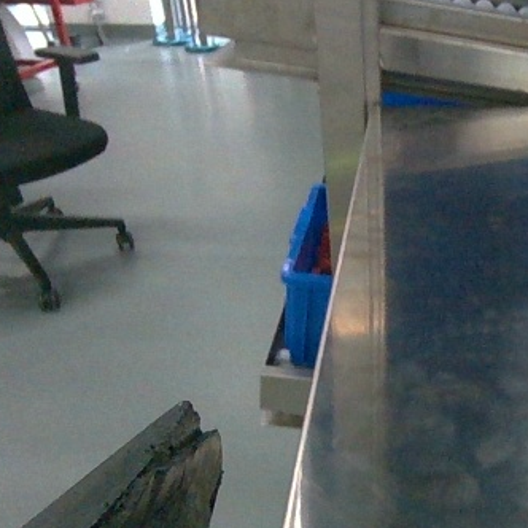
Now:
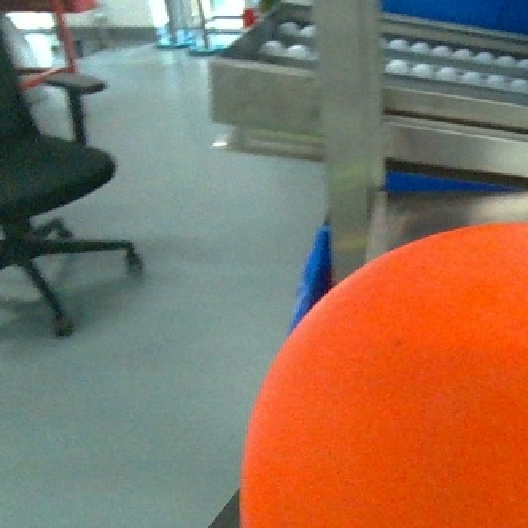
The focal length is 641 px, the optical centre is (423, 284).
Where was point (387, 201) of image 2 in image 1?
[381, 112]
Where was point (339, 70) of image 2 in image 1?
out of view
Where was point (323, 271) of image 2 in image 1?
[317, 223]
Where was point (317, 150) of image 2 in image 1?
[311, 70]
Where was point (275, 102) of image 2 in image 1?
[268, 12]
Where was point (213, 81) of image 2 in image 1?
out of view
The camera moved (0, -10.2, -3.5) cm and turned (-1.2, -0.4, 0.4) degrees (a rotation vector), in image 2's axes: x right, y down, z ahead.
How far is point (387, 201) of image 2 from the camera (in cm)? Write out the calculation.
In image 1: (381, 112)
Lens distortion: small
Corrected for the turn = (381, 112) rotated by (1.2, 0.4, -0.4) degrees = (384, 98)
Shift in y = 98 - 201 = -103 px
Pixels from centre = 98 - 284 = -186 px
Depth = (focal length · move down - pixels from centre · move ahead) / shift = (641 · (-10.2) - (-186) · (-3.5)) / (-103) = (-6538.2 - 651) / (-103) = -7189.2 / (-103) = 69.8 cm
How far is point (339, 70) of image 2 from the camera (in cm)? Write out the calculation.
In image 1: out of view, so can't triangulate
Depth by eye ≈ 64.6 cm
